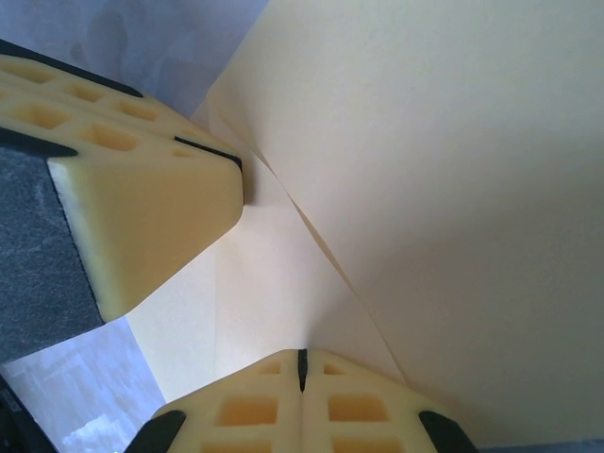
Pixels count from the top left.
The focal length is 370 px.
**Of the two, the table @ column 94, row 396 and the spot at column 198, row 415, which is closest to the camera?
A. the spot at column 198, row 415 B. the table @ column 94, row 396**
A.

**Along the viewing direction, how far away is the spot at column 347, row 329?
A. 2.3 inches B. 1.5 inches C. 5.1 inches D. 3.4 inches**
D.

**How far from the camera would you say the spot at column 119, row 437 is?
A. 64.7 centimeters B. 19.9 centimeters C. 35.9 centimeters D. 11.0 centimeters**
B.

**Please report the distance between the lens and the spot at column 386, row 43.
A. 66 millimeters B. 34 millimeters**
A.

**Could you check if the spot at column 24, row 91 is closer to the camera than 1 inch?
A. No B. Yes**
A.

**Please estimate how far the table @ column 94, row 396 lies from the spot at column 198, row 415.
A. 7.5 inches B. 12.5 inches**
A.

